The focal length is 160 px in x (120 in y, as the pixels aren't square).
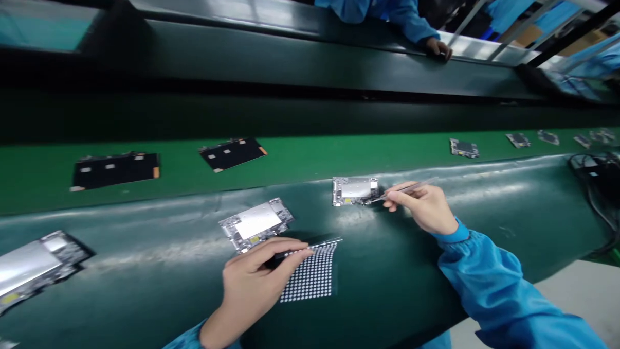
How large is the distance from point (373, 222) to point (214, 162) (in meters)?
0.322

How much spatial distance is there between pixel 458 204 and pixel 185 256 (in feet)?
1.658

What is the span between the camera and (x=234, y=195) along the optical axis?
0.312 metres

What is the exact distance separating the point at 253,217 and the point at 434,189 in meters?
0.298

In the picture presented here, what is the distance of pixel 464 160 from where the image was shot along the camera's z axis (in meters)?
0.350

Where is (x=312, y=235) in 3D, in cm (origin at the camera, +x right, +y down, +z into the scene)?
(0.7, 13.6, 28.5)

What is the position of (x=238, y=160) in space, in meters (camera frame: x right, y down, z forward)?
(-0.124, -0.034, 0.345)

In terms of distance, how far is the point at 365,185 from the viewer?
308 mm

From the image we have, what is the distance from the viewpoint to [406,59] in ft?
1.791

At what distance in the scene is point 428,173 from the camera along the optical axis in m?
0.321

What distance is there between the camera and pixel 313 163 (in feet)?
1.125

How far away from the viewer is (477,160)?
0.350 meters

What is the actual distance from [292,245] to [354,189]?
0.158 metres

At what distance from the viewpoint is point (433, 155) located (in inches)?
14.05

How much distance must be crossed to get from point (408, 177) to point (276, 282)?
0.311 metres

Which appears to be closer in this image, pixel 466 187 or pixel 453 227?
pixel 453 227

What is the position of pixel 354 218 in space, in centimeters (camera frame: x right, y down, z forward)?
(8.3, 10.8, 29.4)

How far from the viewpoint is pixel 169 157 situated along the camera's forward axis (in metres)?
0.357

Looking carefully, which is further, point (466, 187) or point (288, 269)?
point (466, 187)

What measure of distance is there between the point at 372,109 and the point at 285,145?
0.301 meters
